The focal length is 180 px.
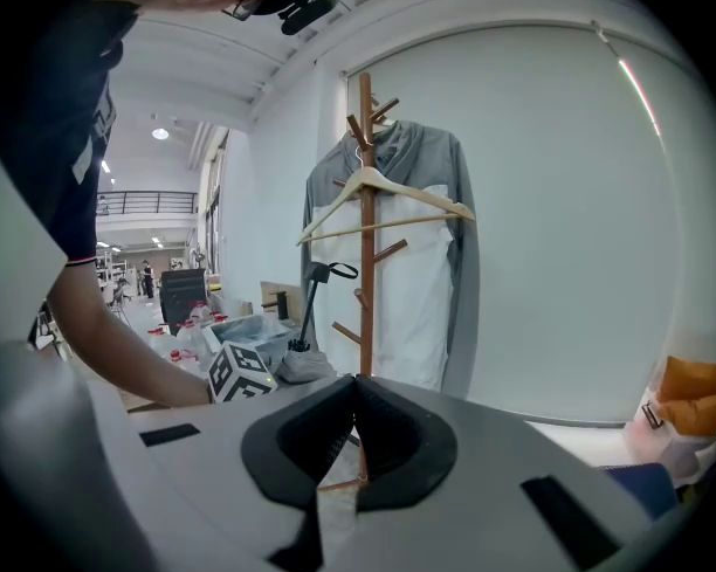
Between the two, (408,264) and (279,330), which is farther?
(279,330)

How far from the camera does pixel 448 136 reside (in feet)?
0.995

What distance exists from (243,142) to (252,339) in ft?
7.398

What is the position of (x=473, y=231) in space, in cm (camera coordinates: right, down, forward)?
(22.3, -10.7, 30.2)

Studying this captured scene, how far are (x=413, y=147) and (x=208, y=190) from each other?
237.59 inches

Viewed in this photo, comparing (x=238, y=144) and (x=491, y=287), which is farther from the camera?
(x=238, y=144)

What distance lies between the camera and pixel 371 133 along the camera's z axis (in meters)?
0.370

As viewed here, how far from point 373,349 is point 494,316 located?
50.0 cm

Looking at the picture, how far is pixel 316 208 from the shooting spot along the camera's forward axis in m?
0.516

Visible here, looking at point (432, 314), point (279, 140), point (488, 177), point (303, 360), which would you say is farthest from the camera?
point (279, 140)

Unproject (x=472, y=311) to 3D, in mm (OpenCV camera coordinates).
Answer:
(222, 49, 309)

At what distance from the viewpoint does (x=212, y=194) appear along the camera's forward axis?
3.570 metres

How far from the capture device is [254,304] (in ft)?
4.871

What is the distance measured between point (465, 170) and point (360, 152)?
0.809 feet

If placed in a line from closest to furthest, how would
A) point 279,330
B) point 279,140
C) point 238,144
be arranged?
1. point 279,330
2. point 279,140
3. point 238,144

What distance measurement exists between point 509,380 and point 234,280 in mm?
2503

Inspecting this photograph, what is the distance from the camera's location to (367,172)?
0.364 metres

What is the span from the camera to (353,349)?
0.549 metres

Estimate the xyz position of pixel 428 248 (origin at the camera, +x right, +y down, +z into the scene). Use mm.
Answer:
(153, -81, 364)

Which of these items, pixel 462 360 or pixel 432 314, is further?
pixel 432 314

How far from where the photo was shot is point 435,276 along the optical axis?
0.359 meters

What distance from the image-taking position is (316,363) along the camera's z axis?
0.964 feet

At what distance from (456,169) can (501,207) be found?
39.7 cm
